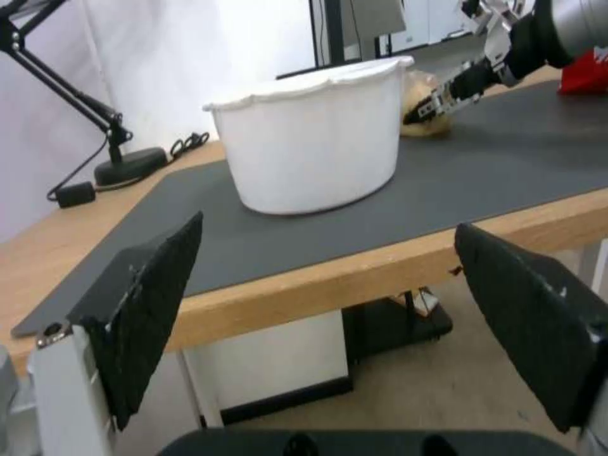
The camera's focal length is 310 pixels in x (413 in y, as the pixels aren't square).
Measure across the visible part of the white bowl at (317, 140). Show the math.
True size ≈ 18.4 cm
Opposite edges: (228, 161), (400, 122)
Apparent size = √((400 - 228)² + (161 - 122)²) = 176 px
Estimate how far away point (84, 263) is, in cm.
32.0
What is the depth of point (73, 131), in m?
0.77
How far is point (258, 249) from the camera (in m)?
0.28
